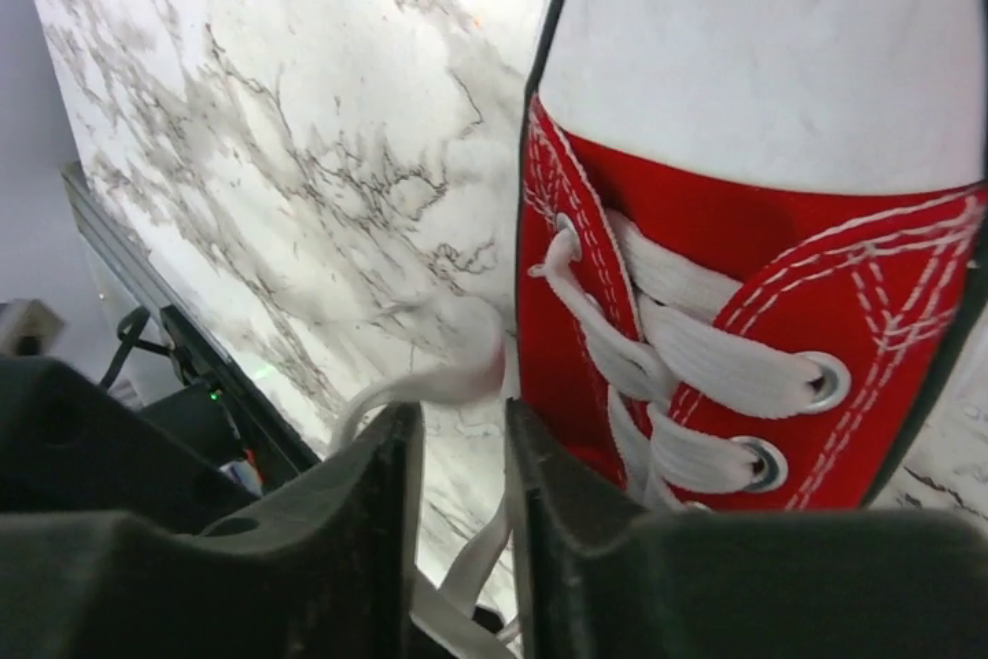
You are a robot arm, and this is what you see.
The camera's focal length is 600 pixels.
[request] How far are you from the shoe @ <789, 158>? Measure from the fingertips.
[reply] 9.8 centimeters
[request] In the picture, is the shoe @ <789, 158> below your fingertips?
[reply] no
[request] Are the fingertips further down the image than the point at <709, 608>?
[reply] no
